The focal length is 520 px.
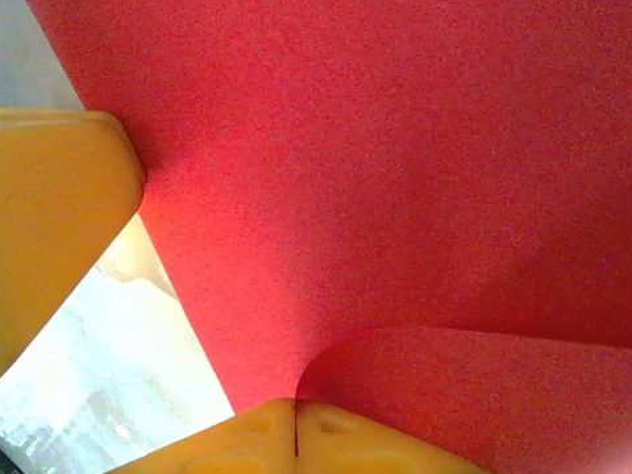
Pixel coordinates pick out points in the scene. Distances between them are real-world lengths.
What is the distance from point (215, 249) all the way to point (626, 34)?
6.7cm

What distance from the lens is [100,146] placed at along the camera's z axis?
0.079 m

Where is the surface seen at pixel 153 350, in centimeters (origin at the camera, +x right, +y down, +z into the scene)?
(-4.1, 2.9, 13.0)

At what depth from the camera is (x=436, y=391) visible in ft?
0.234

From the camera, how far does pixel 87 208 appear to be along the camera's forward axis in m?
0.076

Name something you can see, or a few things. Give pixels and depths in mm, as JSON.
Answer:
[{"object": "paper", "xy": [500, 410], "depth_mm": 66}]

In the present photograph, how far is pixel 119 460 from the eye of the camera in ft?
0.662

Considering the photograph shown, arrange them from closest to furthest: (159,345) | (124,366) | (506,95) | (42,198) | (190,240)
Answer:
1. (506,95)
2. (42,198)
3. (190,240)
4. (159,345)
5. (124,366)

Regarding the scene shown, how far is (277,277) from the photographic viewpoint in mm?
83

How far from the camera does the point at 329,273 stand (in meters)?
0.075

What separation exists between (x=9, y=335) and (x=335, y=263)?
44mm

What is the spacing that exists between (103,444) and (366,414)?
0.165 metres

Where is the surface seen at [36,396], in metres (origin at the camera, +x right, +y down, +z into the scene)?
(-0.135, 0.077, 0.243)

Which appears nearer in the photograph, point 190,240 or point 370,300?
point 370,300

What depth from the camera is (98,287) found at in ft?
0.434

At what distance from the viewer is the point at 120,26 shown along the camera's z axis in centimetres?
7.8

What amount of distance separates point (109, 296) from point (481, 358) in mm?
98

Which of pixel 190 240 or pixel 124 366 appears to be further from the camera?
pixel 124 366
